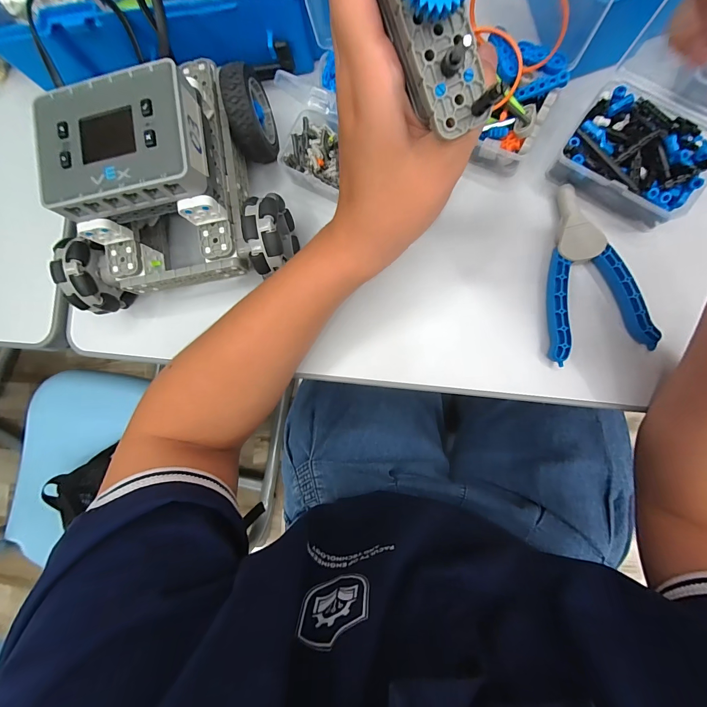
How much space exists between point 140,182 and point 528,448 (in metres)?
0.464

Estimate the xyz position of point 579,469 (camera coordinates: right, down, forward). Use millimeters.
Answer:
(268, 137, 393)

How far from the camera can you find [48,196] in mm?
206

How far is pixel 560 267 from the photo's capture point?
0.814 feet

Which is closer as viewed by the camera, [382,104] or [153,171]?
[382,104]

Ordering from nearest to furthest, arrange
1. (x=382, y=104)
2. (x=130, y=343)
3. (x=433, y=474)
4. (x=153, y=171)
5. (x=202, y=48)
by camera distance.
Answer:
(x=382, y=104) → (x=153, y=171) → (x=202, y=48) → (x=130, y=343) → (x=433, y=474)

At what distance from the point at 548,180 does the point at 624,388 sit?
172 millimetres

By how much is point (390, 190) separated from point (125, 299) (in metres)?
0.249

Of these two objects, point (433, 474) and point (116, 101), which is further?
point (433, 474)

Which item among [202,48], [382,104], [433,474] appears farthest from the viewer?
[433,474]

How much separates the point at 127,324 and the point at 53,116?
15.7 cm

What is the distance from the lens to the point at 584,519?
382mm

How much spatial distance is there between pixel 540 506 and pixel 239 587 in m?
0.356

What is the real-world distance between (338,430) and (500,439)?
0.215 meters

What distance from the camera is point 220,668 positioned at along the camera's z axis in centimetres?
13.1

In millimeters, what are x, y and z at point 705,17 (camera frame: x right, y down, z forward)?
(127, -122, 120)

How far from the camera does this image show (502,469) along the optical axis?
413 millimetres

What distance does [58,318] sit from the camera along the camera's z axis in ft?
1.005

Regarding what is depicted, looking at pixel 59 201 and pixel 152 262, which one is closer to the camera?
pixel 59 201

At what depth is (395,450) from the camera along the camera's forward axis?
428 millimetres

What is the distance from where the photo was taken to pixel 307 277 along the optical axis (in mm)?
201

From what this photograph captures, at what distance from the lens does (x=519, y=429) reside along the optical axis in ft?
1.424

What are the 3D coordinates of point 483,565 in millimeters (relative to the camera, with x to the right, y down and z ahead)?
(97, 159, 248)
